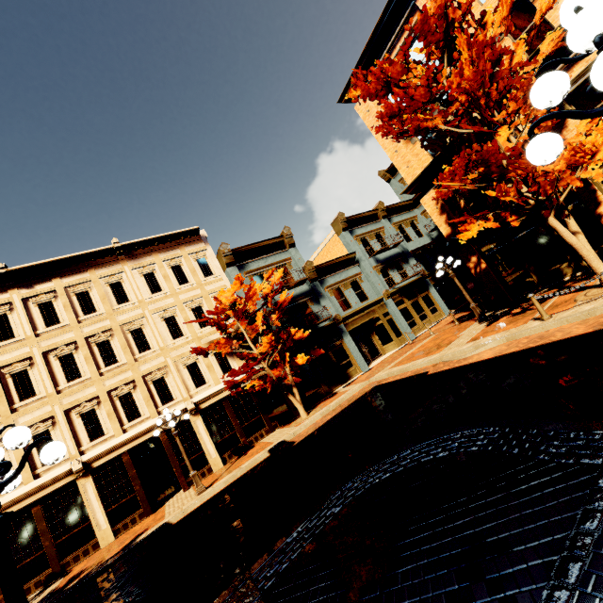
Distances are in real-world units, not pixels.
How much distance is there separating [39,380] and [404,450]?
16307mm

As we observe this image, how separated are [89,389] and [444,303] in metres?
25.1

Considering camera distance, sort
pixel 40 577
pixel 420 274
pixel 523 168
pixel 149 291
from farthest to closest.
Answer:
pixel 420 274, pixel 149 291, pixel 40 577, pixel 523 168

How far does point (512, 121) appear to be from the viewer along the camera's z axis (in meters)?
12.6

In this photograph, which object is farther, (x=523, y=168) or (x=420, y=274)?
(x=420, y=274)

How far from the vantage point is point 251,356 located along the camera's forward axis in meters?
16.6

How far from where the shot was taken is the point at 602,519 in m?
2.62

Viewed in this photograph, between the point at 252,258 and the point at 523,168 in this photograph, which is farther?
the point at 252,258

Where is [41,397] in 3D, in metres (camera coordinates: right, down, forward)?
(-11.83, 4.36, 13.74)

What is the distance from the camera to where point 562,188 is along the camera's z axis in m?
9.22

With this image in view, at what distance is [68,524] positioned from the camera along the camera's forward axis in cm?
1248

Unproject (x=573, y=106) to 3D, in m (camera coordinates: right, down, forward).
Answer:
(10.07, -7.20, 11.16)

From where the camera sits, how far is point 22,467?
3.35 metres

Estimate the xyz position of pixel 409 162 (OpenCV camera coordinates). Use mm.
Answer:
(5887, -7584, 16453)

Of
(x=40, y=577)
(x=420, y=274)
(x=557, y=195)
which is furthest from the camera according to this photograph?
(x=420, y=274)

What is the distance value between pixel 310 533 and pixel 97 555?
12276 mm

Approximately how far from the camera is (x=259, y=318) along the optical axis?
50.3 ft

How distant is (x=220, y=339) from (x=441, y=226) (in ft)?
43.7

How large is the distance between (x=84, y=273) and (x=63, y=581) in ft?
43.5

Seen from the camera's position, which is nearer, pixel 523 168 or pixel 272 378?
pixel 523 168

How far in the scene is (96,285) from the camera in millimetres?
16328

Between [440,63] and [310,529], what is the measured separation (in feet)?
44.6

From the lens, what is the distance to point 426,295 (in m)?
25.5
